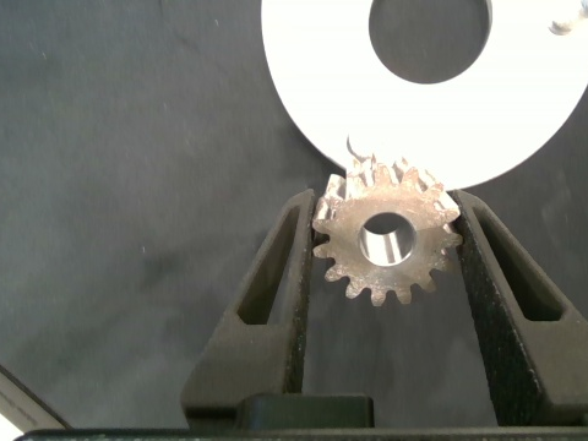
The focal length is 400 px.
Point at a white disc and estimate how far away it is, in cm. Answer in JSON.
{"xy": [467, 124], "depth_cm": 16.9}
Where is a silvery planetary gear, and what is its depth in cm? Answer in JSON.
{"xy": [387, 210], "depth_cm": 10.4}
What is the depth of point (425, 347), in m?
0.198
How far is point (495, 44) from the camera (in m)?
0.162
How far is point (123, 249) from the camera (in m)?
0.196
